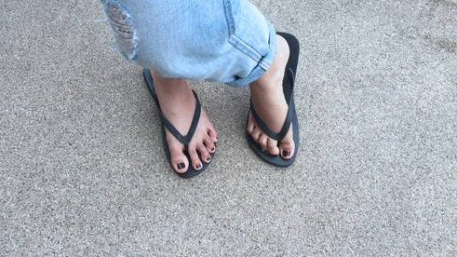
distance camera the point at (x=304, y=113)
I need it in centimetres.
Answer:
125.6
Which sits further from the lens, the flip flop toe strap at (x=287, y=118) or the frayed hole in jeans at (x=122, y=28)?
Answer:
flip flop toe strap
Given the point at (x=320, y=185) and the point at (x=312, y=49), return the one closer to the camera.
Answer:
point at (x=320, y=185)
